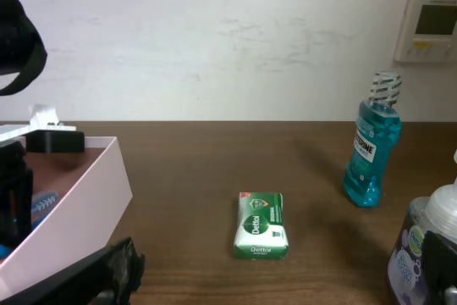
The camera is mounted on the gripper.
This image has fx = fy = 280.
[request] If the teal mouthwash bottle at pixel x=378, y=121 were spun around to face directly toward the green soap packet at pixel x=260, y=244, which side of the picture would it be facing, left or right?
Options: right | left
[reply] left
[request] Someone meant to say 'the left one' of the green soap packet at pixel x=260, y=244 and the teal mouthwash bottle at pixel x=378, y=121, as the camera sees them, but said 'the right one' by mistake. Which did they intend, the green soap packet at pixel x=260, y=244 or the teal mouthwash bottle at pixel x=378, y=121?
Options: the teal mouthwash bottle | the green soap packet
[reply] the green soap packet
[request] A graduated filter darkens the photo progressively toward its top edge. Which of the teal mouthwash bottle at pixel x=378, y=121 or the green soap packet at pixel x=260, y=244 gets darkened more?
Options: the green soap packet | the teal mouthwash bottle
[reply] the teal mouthwash bottle
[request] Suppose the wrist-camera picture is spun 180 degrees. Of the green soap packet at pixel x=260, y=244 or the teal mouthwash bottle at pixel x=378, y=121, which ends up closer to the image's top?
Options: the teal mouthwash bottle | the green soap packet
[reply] the green soap packet
